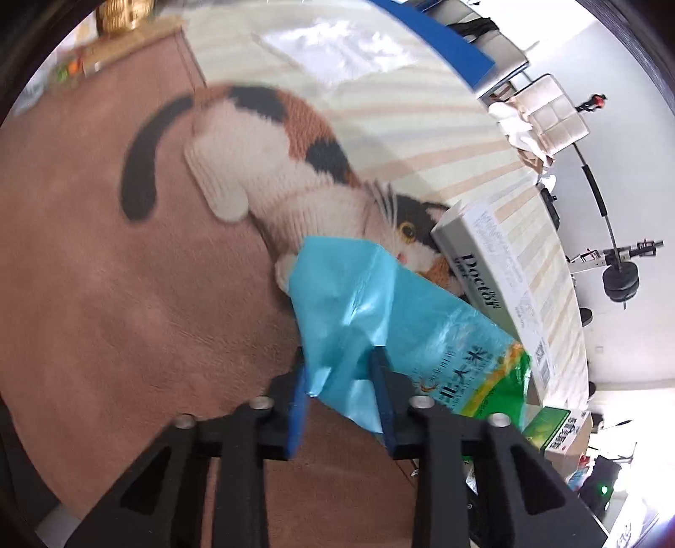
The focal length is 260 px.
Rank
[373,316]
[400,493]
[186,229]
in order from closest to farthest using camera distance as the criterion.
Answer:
[373,316] → [186,229] → [400,493]

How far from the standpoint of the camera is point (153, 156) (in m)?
0.141

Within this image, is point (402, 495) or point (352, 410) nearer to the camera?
point (352, 410)

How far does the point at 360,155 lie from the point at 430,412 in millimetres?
201

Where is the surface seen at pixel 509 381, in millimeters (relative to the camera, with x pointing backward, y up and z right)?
(-155, -72, 127)

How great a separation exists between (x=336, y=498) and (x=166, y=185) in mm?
268

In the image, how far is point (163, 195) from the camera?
5.59 inches

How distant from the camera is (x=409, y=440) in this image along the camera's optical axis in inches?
2.52

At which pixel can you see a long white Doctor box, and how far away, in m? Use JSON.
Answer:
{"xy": [502, 286], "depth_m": 0.186}

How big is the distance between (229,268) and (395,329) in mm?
109

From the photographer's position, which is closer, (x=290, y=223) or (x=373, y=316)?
(x=373, y=316)

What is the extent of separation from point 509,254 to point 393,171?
129 millimetres

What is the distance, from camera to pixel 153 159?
0.140 m

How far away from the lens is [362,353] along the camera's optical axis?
0.384 feet

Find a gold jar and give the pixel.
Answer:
(122, 14)

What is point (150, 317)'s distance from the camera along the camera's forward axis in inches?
5.15

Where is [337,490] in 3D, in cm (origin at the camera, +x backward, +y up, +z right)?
(-15.3, -15.8, -0.2)

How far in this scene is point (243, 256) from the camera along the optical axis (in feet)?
0.519

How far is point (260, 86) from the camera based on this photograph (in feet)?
0.586
